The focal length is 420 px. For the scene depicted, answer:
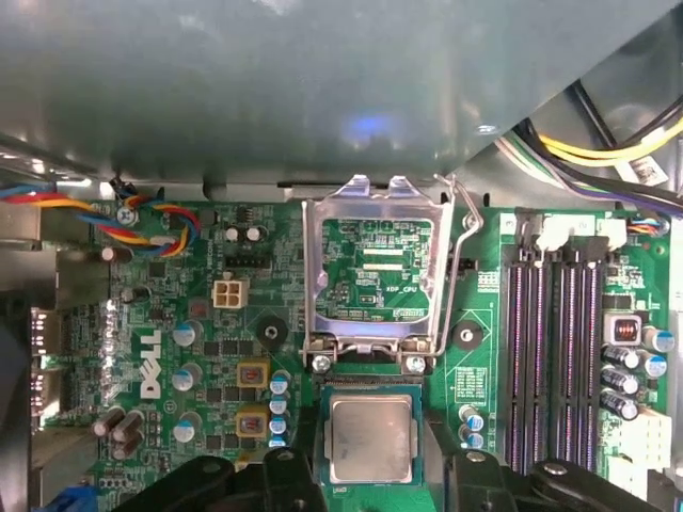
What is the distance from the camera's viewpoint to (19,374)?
0.352 ft

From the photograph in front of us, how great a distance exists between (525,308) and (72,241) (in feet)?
0.545

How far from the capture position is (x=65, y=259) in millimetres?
134

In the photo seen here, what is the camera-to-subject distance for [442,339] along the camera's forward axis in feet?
0.510

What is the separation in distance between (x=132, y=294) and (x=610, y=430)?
0.618 feet

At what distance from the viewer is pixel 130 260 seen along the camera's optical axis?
0.160 m

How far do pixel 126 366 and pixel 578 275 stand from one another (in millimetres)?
175

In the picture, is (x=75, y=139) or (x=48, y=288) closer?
(x=75, y=139)

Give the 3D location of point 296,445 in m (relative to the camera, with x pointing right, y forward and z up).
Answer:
(-0.013, 0.119, -0.052)

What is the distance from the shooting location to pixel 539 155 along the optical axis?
14.8 cm

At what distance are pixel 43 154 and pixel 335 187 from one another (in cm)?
9.5

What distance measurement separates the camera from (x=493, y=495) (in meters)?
0.093

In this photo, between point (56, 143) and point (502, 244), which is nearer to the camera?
point (56, 143)

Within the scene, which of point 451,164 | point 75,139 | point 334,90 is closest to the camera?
point 334,90

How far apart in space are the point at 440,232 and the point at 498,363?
63mm

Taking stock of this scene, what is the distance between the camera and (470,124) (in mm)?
90

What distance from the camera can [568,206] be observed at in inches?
6.67

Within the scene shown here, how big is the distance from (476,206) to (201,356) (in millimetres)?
124

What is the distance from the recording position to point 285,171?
0.143 m

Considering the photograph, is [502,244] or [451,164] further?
[502,244]

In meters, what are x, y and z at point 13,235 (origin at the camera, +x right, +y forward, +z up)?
(-0.105, 0.133, 0.008)

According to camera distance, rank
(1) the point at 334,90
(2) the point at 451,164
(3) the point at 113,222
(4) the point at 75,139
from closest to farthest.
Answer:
(1) the point at 334,90 → (4) the point at 75,139 → (2) the point at 451,164 → (3) the point at 113,222

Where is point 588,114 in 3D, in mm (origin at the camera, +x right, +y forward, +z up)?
(100, 169, 60)
